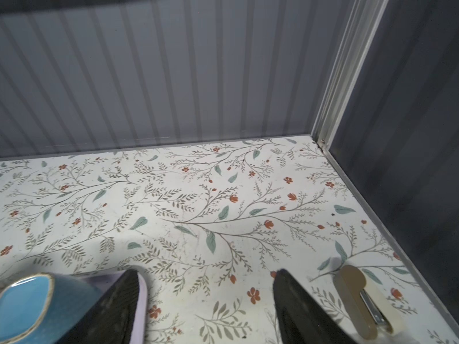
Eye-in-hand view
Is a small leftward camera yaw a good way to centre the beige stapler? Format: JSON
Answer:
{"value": "no"}
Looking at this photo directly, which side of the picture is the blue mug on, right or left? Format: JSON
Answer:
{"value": "left"}
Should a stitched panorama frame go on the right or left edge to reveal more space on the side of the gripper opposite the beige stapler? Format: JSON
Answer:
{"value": "left"}
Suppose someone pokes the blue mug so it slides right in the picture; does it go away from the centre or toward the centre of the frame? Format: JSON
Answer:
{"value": "toward the centre"}
